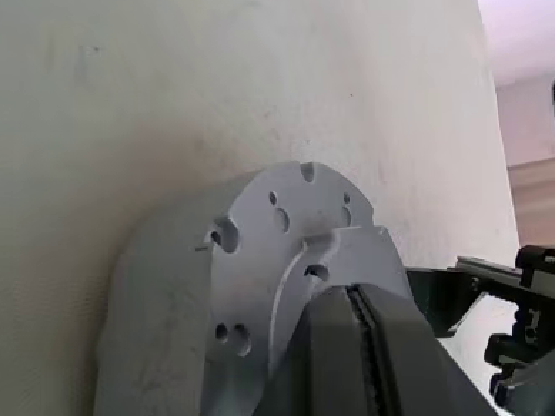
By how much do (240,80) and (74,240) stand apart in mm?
85

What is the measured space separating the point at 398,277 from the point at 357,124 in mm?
120

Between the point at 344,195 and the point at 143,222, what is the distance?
49 millimetres

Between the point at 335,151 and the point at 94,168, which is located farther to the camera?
the point at 335,151

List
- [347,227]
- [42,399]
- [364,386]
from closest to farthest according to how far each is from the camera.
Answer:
[364,386] → [42,399] → [347,227]

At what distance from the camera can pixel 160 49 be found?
0.485 feet

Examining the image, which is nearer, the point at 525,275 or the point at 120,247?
the point at 120,247

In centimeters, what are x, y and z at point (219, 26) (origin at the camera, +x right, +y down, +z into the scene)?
(-1.7, -5.5, 17.4)

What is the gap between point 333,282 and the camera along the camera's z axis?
0.12 m

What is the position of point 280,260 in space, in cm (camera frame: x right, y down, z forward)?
(0.1, 1.1, 11.3)

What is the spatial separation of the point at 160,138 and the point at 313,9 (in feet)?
0.40

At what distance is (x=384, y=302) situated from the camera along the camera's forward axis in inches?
3.45

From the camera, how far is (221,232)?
10.2 cm

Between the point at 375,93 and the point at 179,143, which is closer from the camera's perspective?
the point at 179,143

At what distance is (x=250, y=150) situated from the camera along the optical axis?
0.575ft

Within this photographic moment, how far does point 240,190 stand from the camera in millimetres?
107

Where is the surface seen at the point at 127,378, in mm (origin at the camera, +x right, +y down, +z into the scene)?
(-27, 31, 101)

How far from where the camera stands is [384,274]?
14.1 cm

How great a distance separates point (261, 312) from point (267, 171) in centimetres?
2.9

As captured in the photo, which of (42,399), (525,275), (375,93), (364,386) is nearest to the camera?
(364,386)

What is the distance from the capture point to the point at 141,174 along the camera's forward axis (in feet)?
0.44

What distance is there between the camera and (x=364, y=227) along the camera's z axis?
14.4 cm

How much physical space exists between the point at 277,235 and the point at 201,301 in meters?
0.03
